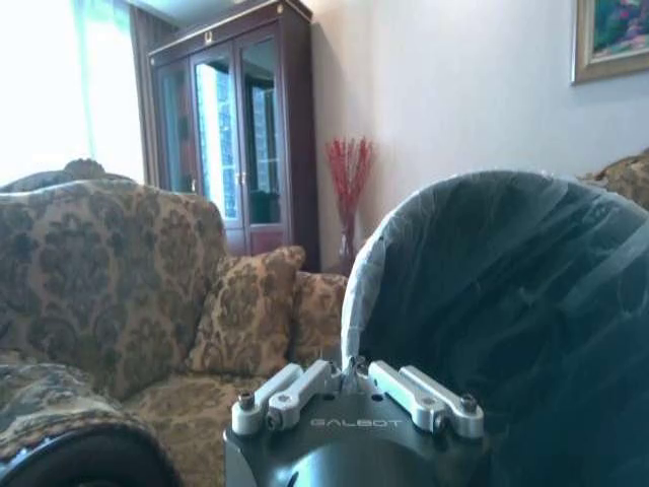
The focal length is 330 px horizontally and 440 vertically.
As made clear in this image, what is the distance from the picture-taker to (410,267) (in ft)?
0.747

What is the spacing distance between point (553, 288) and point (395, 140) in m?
2.423

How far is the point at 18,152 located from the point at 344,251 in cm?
255.0

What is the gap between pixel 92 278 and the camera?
105.8 centimetres

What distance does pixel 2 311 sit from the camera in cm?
86.6

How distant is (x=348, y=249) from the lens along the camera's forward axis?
100.62 inches

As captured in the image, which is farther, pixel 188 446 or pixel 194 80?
pixel 194 80

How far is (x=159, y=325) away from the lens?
121.6cm

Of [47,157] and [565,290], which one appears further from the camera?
[47,157]

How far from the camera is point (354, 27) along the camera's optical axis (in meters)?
2.639

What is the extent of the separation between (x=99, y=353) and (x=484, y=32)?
251.6 centimetres

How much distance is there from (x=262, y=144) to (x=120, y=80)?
1597 millimetres

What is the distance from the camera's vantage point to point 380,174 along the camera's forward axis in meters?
2.624

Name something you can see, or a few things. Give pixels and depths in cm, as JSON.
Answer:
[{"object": "bin", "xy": [506, 305], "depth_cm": 24.3}]

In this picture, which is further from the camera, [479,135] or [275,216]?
[275,216]

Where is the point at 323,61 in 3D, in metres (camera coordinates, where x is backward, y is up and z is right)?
(-2.788, 1.167, -0.036)

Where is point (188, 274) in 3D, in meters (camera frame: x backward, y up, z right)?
(-1.360, -0.090, -0.579)

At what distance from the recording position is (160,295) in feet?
4.064
